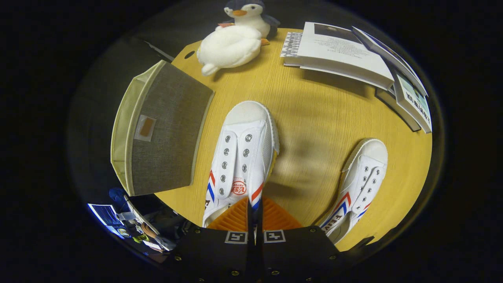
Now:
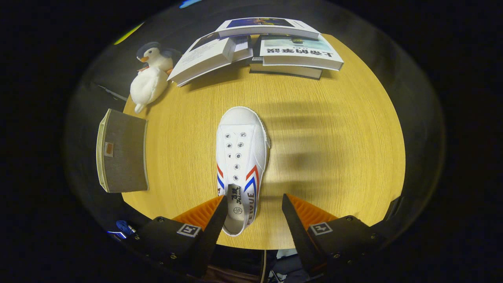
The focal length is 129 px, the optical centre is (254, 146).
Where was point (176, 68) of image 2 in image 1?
[310, 48]
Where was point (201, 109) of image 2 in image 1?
[325, 112]
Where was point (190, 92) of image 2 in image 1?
[304, 80]
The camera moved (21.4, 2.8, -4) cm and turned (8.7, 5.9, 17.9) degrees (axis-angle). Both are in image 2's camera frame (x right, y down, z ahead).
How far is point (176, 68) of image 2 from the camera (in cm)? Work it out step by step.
In image 1: (310, 48)
Lens distortion: too large to triangulate
Depth ≈ 21.7 cm
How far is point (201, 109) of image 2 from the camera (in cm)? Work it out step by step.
In image 1: (325, 112)
Lens distortion: too large to triangulate
Depth ≈ 27.6 cm
